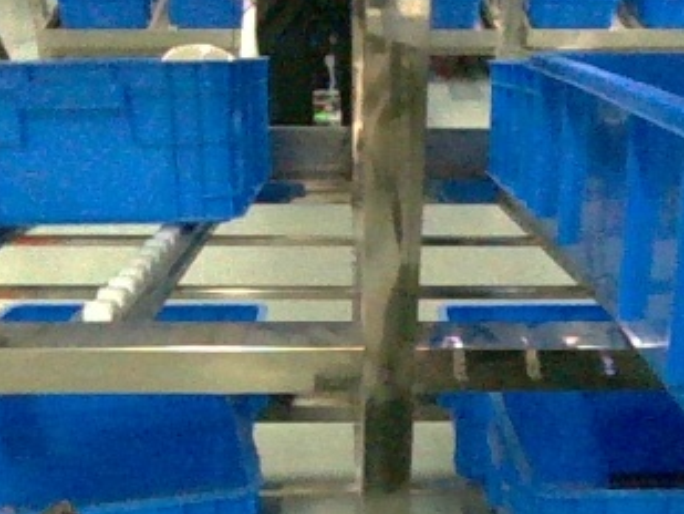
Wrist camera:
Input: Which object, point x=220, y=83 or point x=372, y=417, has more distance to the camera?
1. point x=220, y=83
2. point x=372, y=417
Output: 1.
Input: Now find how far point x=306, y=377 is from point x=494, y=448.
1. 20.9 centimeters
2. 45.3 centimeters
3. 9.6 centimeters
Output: 2.
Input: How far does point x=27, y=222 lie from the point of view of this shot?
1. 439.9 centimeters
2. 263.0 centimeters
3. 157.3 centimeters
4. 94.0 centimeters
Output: 4.
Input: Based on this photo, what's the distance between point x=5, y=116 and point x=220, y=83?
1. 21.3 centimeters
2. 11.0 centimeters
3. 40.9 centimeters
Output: 1.
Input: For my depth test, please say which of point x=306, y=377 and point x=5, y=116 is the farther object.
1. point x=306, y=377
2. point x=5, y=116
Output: 2.
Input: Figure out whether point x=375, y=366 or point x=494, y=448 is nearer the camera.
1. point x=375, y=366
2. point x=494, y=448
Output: 1.
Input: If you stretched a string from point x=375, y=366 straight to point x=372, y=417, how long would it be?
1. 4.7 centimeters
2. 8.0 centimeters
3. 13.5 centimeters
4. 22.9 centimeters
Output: 1.
